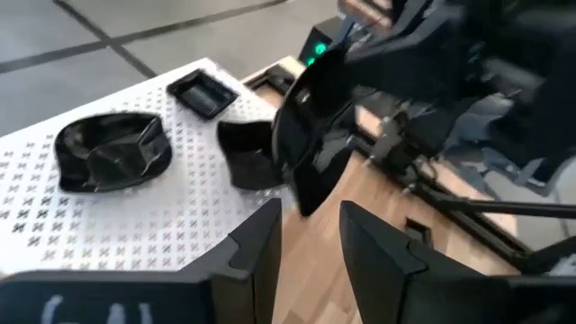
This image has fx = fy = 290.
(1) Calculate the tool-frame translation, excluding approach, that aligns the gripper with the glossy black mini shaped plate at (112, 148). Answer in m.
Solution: left 0.170 meters, down 0.020 meters
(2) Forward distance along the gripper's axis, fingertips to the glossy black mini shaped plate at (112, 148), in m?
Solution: approximately 0.152 meters
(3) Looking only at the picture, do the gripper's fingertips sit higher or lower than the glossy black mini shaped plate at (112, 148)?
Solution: lower
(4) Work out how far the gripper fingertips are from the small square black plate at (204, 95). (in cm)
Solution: approximately 29.1 centimeters
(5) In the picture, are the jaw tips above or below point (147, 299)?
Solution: above
